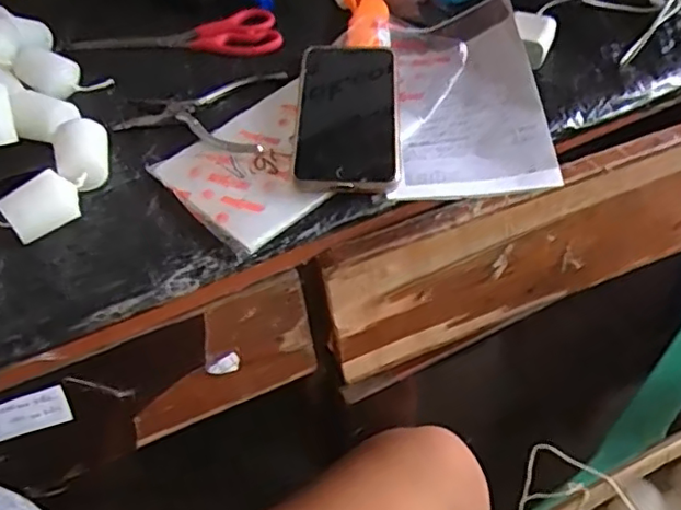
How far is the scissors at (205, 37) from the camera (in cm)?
62.9
